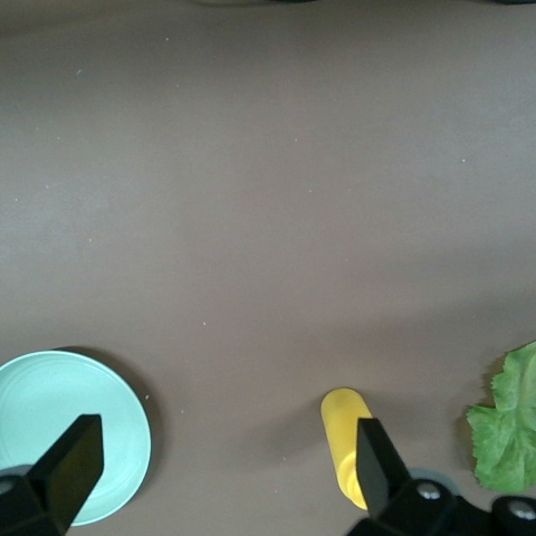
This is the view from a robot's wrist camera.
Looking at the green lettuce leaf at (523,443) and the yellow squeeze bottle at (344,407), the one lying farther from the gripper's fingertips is the green lettuce leaf.
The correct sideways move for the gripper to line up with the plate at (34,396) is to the left.
